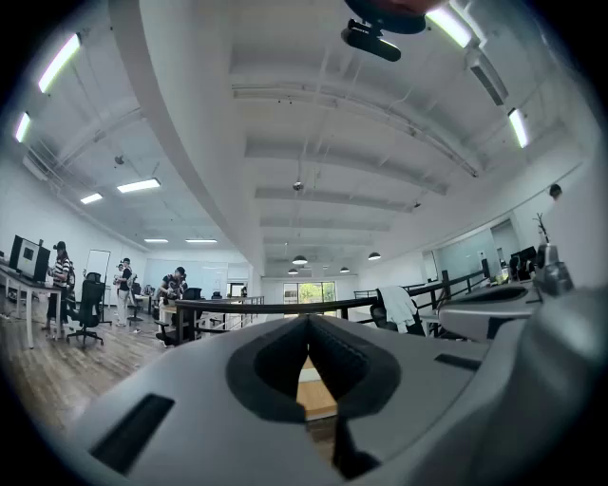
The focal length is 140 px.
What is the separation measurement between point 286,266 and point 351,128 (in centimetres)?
570.4

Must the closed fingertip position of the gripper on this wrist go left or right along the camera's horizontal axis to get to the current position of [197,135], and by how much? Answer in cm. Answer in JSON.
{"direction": "left", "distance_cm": 99.0}

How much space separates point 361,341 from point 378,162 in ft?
11.932

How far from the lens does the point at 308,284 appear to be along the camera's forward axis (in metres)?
6.247

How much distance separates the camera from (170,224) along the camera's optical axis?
4234 mm

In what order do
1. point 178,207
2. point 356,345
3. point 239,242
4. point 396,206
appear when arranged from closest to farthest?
point 356,345 → point 239,242 → point 178,207 → point 396,206

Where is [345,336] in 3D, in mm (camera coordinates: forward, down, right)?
(72, 54, 24)

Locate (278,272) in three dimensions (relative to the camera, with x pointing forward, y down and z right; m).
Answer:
(6.335, 1.349, -1.128)

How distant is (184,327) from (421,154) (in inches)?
187.66

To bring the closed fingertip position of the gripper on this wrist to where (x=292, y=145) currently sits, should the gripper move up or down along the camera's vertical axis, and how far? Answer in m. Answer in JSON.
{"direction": "up", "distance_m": 1.941}

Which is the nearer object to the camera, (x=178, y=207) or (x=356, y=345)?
(x=356, y=345)

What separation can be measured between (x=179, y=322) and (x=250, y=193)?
121.47 inches

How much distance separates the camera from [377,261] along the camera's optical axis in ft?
19.417

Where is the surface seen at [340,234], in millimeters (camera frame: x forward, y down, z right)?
(5945, -349, 1557)

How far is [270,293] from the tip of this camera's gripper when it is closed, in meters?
6.284

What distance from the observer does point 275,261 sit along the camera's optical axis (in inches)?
257.18

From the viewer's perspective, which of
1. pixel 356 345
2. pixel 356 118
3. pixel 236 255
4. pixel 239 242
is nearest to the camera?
pixel 356 345

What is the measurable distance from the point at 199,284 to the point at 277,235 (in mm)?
3565

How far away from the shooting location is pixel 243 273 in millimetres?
5248

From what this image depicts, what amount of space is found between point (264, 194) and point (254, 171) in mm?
782

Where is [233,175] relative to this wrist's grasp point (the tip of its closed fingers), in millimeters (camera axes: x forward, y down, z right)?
(1956, -1164, -1155)

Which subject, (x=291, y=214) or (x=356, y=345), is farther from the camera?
(x=291, y=214)

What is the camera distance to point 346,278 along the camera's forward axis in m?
6.546

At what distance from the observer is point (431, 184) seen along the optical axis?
3108mm

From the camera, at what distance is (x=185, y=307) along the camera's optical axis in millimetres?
987

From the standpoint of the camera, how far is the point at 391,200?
4159mm

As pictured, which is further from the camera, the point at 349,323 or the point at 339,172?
the point at 339,172
